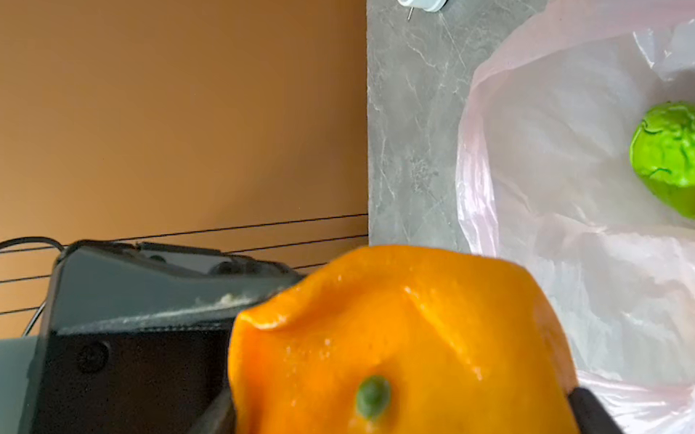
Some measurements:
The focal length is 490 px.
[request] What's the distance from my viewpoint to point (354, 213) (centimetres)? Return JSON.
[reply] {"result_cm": 88}
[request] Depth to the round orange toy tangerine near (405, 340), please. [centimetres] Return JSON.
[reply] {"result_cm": 8}
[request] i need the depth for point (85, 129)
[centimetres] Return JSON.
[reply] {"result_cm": 71}
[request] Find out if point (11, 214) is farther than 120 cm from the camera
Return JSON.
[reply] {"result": false}
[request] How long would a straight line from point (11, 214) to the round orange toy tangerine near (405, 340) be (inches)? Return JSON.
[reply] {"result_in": 30}
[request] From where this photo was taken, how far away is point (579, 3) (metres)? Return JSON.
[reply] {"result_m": 0.19}
